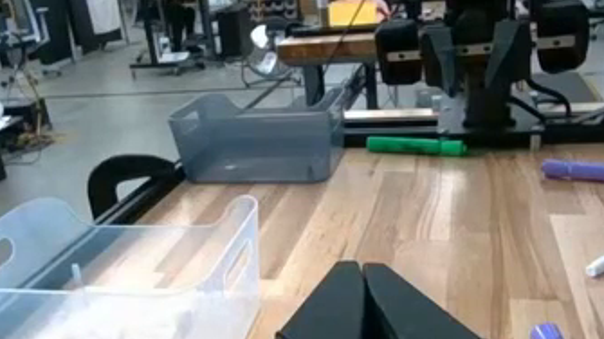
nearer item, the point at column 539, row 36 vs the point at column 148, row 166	point at column 539, row 36
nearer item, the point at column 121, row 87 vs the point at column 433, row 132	point at column 433, row 132
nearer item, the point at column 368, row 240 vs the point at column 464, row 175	point at column 368, row 240
